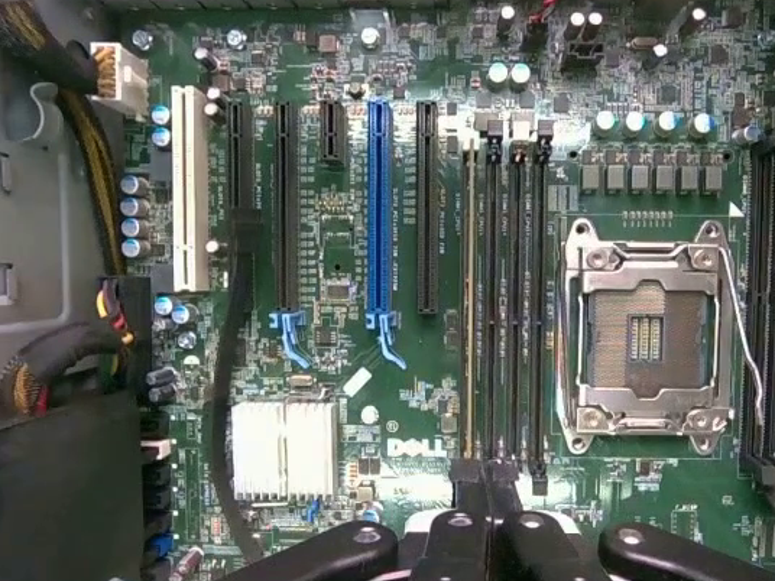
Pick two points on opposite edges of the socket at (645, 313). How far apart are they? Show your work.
Real span ~ 8.4 cm
Endpoints: (644, 435), (647, 243)
Apparent span = sqrt((647 - 644)**2 + (435 - 243)**2) = 192 px
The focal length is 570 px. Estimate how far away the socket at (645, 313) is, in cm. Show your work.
Distance = focal length * real span / apparent span = 570 * 8.4 / 192 = 24.9 cm
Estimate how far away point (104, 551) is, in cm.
21.2
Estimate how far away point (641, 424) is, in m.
0.25
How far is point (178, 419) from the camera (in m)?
0.26
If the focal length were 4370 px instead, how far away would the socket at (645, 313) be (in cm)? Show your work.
Distance = focal length * real span / apparent span = 4370 * 8.4 / 192 = 191.2 cm
